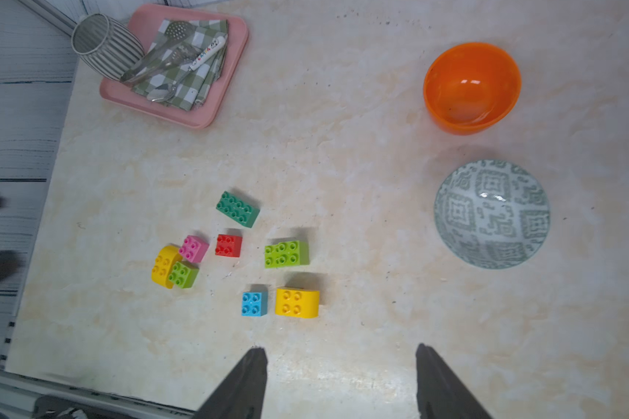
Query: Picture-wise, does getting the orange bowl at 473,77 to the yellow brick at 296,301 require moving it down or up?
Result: Down.
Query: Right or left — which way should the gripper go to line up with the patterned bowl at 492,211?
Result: Right.
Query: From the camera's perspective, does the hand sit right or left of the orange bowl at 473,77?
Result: Left.
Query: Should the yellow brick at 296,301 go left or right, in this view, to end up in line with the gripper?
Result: Right.
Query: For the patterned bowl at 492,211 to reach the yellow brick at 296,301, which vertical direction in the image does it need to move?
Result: Down.
